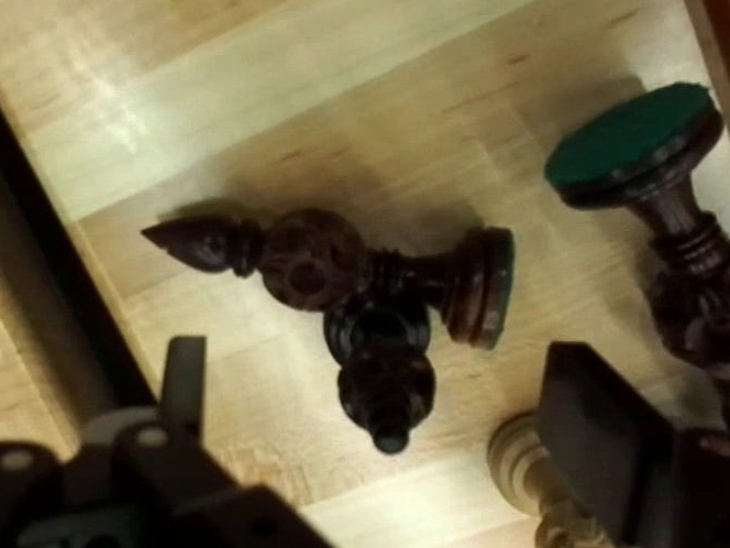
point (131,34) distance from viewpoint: 20.3cm.
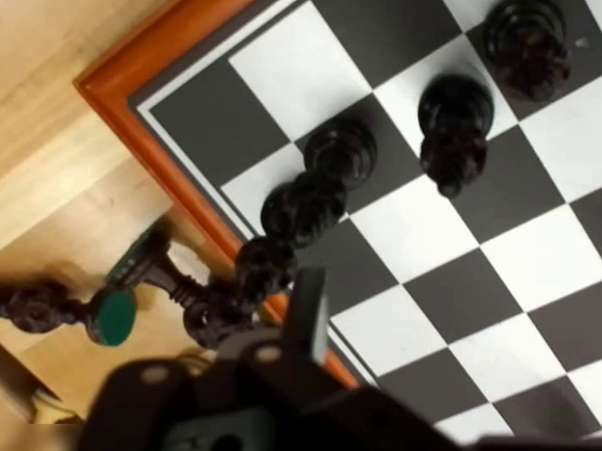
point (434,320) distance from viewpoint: 27.5cm.
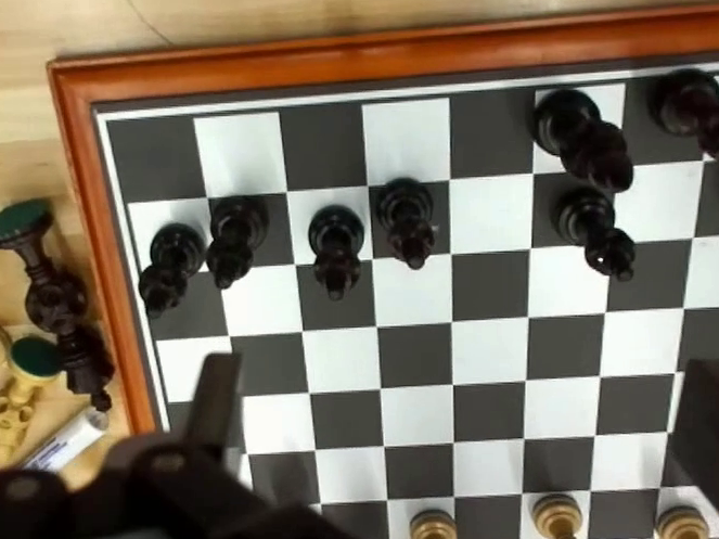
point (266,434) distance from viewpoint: 45.2cm.
